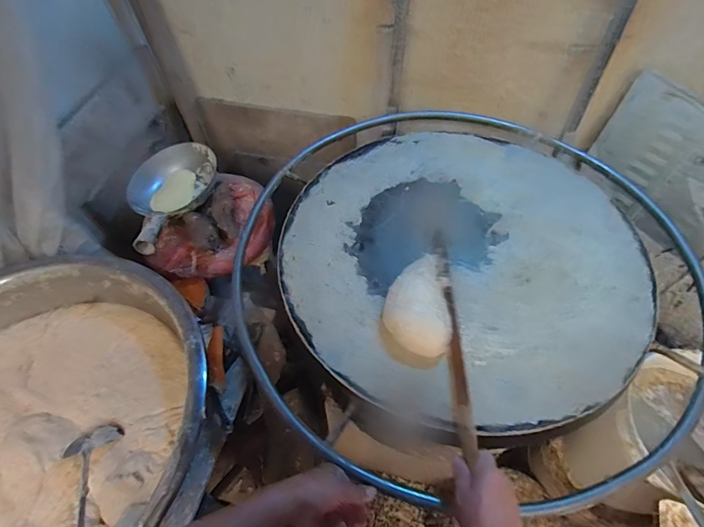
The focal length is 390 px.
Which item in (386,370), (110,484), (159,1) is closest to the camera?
(386,370)

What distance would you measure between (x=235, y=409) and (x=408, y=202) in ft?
1.730

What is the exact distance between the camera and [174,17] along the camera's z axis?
1.028 m

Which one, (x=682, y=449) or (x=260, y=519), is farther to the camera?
(x=682, y=449)

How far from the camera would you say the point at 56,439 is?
2.170 feet

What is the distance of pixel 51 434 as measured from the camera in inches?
26.31

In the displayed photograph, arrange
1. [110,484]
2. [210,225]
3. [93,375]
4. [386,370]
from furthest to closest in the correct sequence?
[210,225] > [93,375] > [110,484] > [386,370]

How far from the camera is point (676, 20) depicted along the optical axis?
776 millimetres

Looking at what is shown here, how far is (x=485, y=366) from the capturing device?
22.64 inches

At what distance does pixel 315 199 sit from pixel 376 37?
44.9 cm

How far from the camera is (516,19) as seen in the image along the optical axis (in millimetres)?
859

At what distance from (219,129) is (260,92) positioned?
0.189m

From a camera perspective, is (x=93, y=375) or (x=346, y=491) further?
(x=93, y=375)

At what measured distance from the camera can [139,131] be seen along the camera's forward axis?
115.6 cm

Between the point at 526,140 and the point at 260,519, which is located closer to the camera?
the point at 260,519

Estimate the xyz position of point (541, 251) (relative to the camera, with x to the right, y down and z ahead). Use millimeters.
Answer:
(331, -21, 680)

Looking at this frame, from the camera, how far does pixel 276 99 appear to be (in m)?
1.183

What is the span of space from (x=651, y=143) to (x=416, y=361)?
0.765 m

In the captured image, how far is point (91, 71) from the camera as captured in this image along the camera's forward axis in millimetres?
948

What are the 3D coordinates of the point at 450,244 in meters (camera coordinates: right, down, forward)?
(0.174, -0.033, 0.691)

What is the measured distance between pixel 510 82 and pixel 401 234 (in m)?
0.546

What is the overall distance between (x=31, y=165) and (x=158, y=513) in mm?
688

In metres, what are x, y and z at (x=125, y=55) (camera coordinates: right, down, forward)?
(-0.616, -0.566, 1.060)
